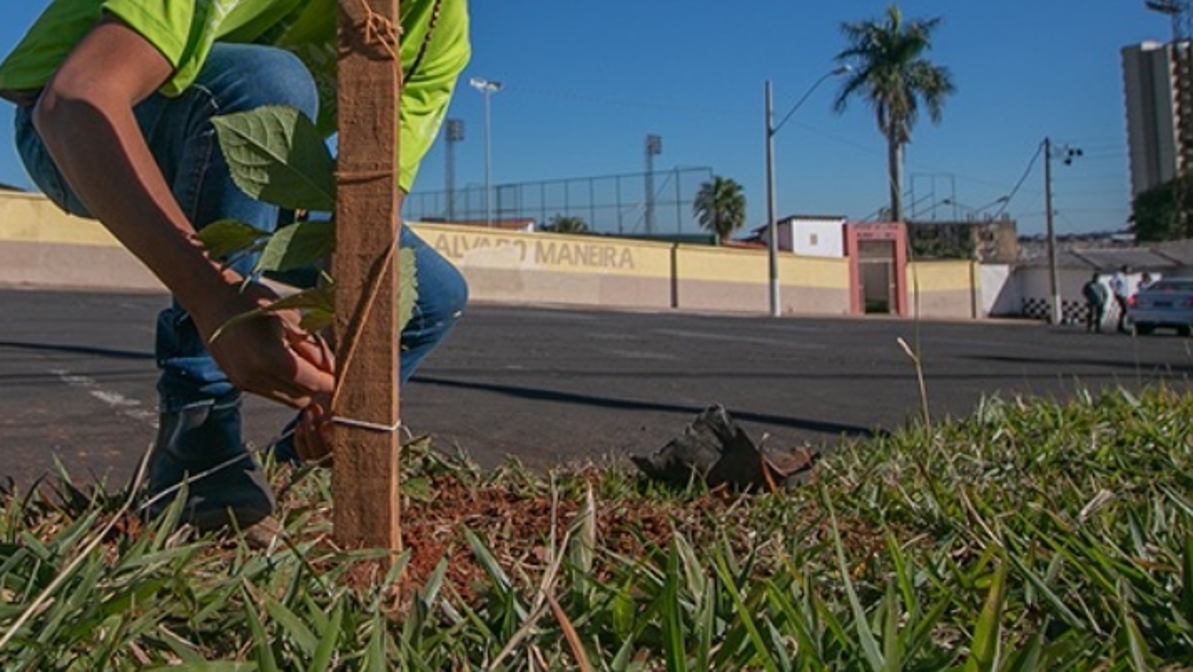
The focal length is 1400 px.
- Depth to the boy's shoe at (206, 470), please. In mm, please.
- 1700 mm
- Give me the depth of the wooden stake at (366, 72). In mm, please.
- 1384 mm
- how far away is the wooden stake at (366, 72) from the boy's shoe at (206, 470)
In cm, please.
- 59.7 cm
